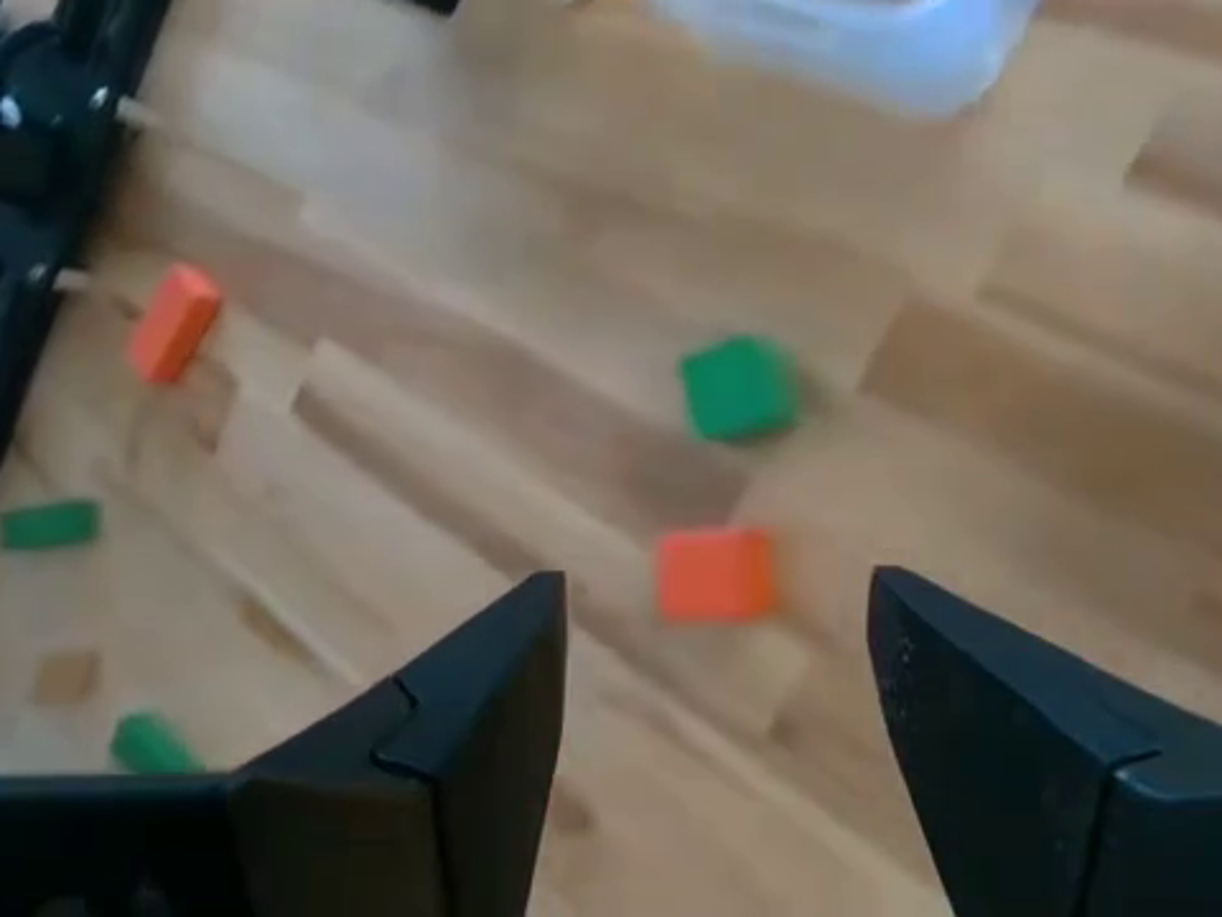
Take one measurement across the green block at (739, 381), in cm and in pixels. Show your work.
True size ≈ 3.2 cm
Endpoints: (731, 340), (750, 435)
Size in the image = √((750 - 731)² + (435 - 340)²) = 97 px
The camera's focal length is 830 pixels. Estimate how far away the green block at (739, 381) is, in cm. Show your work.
Depth = focal length · true size / size in the image = 830 · 3.2 / 97 = 27.4 cm
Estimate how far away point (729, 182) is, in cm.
31.5
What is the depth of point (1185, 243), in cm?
24.6
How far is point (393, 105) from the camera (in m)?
0.40
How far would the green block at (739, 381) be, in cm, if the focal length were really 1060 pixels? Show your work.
Depth = focal length · true size / size in the image = 1060 · 3.2 / 97 = 35.0 cm
